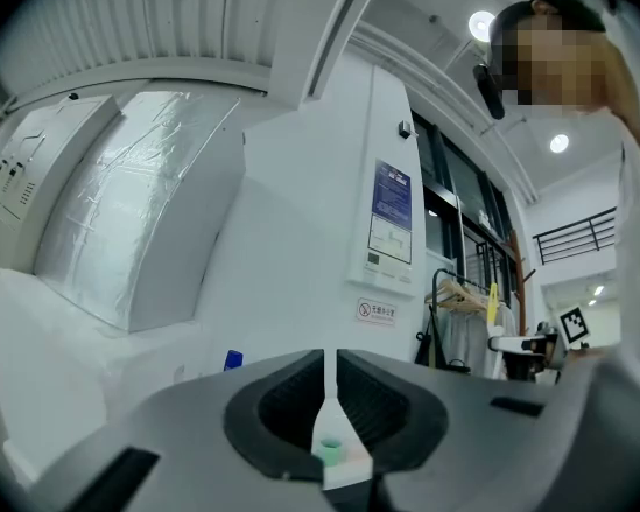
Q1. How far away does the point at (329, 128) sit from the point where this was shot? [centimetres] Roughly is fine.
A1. 105

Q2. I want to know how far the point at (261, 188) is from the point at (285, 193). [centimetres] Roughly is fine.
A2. 11

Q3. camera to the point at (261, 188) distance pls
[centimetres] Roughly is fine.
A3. 79

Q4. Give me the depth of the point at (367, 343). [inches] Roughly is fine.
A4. 30

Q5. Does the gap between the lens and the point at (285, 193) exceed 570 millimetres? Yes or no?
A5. yes

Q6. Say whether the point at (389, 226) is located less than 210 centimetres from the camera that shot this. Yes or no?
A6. yes

